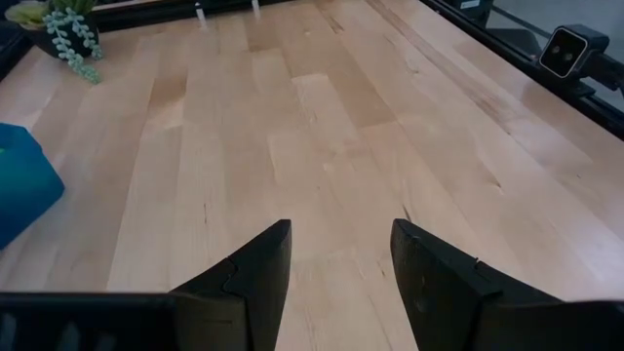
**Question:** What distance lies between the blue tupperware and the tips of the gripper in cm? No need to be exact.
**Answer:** 31 centimetres away.

